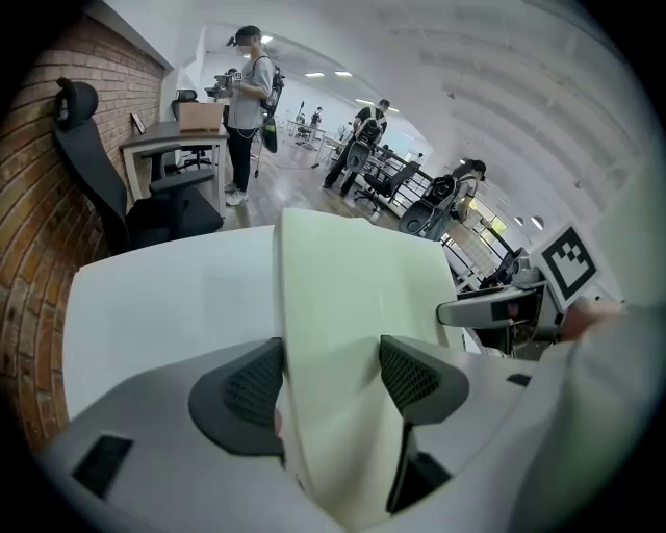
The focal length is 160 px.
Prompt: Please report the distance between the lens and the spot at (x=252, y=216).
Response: 1.516 m

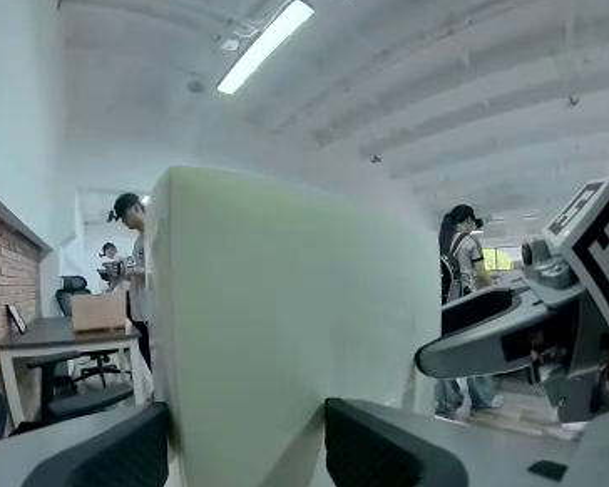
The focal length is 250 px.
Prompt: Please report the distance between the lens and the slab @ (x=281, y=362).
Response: 0.089 m

